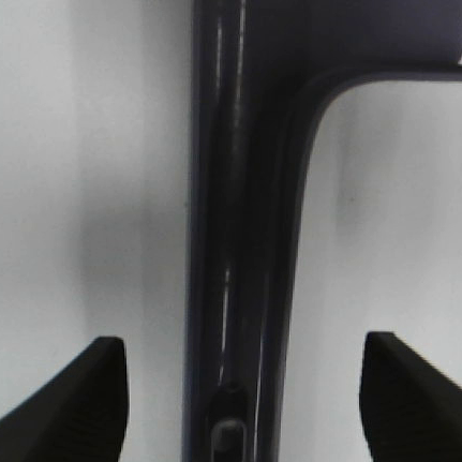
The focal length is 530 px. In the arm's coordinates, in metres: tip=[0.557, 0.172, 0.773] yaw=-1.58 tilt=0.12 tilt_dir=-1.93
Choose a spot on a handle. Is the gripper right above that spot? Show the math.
Handle: pixel (237, 267)
Spot straight below the gripper: (222, 276)
Error right in the image ≈ 0.004 m
Error up in the image ≈ 0.003 m
Image right, in the arm's axes = (cos(yaw), sin(yaw)) = (cos(-1.58), sin(-1.58)) = (-0.009, -1.000)
Image up, in the arm's axes = (-sin(yaw), cos(yaw)) = (1.000, -0.009)
Move = error right × image right + error up × image up = 0.004 × (-0.009, -1.000) + 0.003 × (1.000, -0.009) = (0.003, -0.004) m
Goal = tip + move = (0.557, 0.172) + (0.003, -0.004) = (0.560, 0.168) m
Distance to move = √(0.003² + (-0.004)²) = 0.005 m
Lined up (within 0.02 m)? 0.005 < 0.02, so yes
